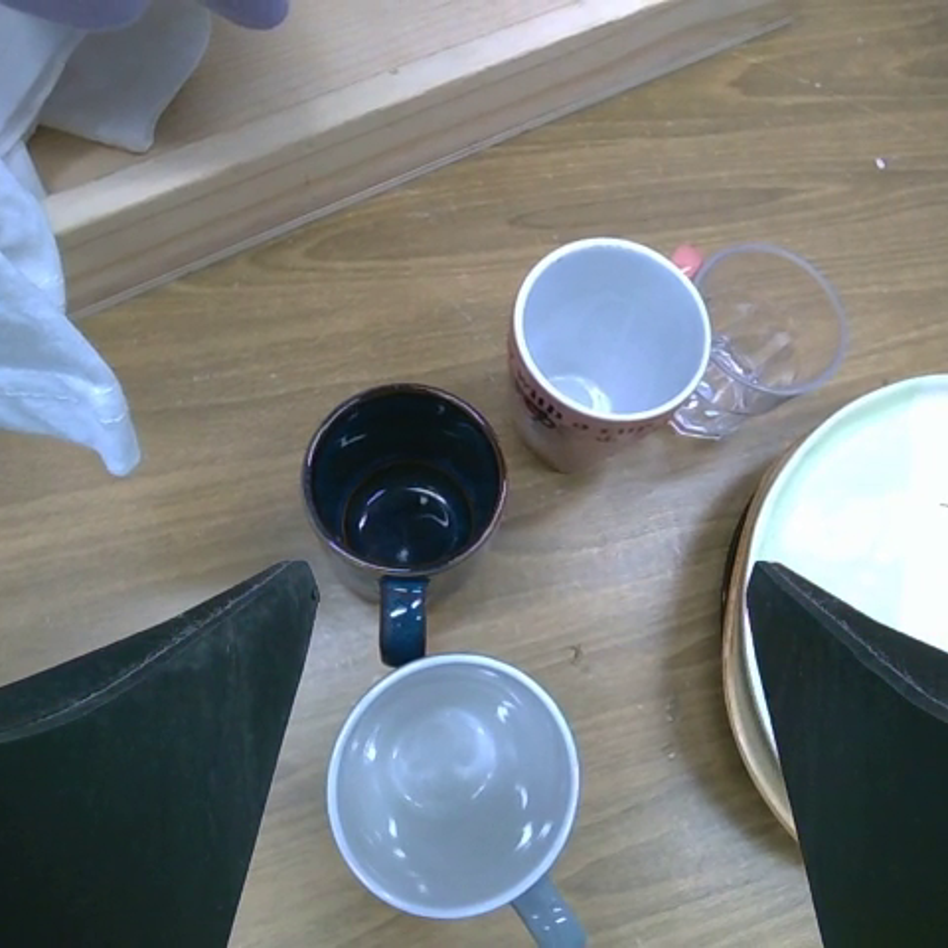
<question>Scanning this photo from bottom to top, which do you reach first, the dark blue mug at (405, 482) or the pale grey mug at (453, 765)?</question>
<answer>The pale grey mug.</answer>
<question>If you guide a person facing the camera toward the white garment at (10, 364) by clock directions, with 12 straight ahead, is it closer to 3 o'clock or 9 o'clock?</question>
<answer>3 o'clock.</answer>
